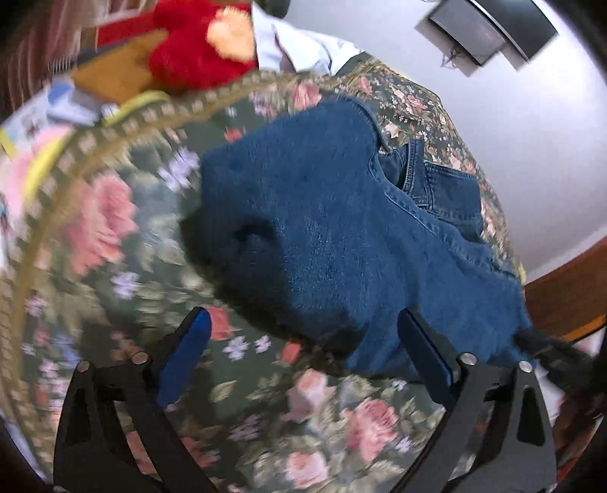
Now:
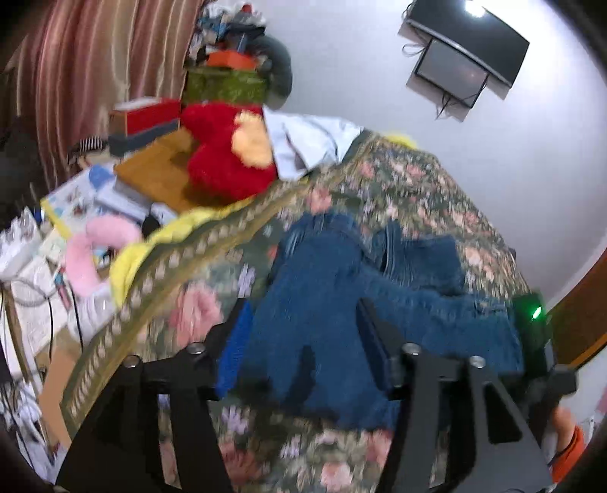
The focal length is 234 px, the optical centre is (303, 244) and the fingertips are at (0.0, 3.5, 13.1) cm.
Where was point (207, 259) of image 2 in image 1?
[133, 135]
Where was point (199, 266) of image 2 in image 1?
[117, 148]
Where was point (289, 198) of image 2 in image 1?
[267, 85]
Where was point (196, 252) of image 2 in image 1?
[125, 133]
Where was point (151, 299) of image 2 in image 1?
[55, 204]
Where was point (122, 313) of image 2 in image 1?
[21, 229]
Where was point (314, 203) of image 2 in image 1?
[299, 99]
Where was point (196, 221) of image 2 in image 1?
[137, 103]
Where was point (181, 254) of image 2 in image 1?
[98, 138]
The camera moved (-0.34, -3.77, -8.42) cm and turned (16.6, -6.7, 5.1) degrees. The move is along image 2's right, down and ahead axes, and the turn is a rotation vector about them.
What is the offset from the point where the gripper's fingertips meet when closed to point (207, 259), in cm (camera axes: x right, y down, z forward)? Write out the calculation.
In image 1: (133, 135)
Lens distortion: too large to triangulate
Depth by eye ~ 21.8 cm
Right of the camera ~ -9.6 cm
Down from the camera ~ 1.5 cm
From the fingertips = (right, down, depth) - fingertips = (-9.6, 1.5, 21.8) - (0.0, 3.5, 13.1) = (-9.6, -2.0, 8.7) cm
Between the fingers? no
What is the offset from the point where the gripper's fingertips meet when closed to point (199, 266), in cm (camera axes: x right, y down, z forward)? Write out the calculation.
In image 1: (117, 148)
Lens distortion: too large to triangulate
Depth by eye ~ 20.8 cm
Right of the camera ~ -10.0 cm
Down from the camera ~ 2.2 cm
From the fingertips = (right, down, depth) - fingertips = (-10.0, 2.2, 20.8) - (0.0, 3.5, 13.1) = (-10.0, -1.3, 7.7) cm
Between the fingers? no
